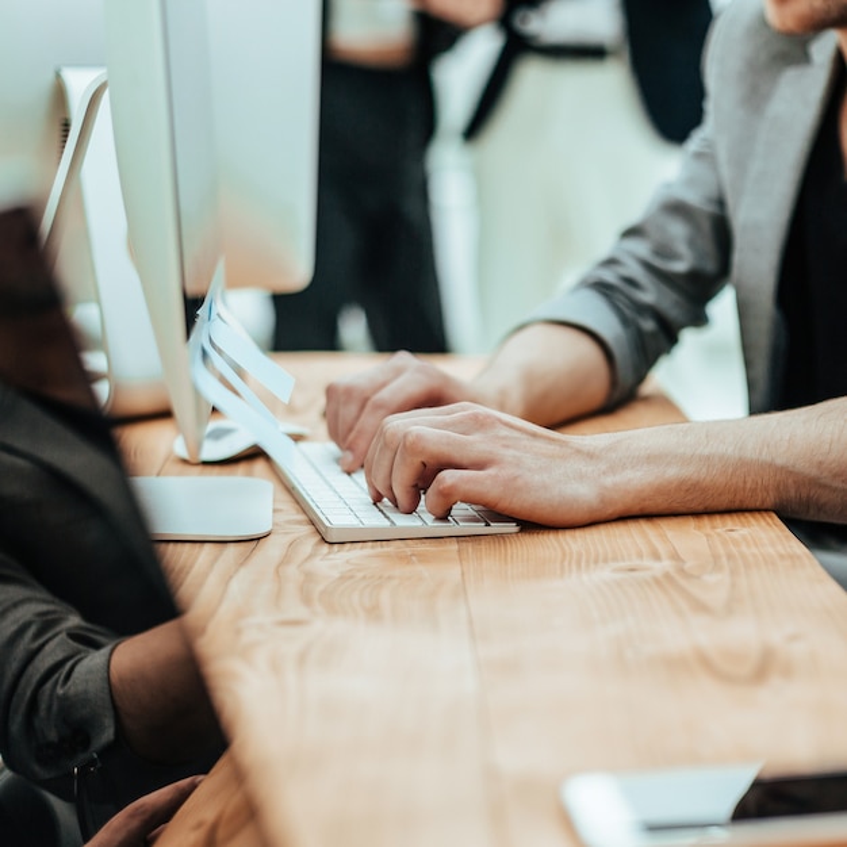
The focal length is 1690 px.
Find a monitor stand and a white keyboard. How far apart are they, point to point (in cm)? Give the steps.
Monitor stand: pixel (157, 494), depth ≈ 102.7 cm
White keyboard: pixel (359, 509), depth ≈ 99.6 cm
Offset in the image plane ≈ 12.4 cm
Depth offset = 102.7 - 99.6 = 3.1 cm
Distance = √(offset in the image plane² + depth offset²) = √(12.4² + 3.1²) = 12.8 cm
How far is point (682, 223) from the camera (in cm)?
138.6
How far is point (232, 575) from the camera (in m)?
0.91
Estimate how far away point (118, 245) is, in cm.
117.6
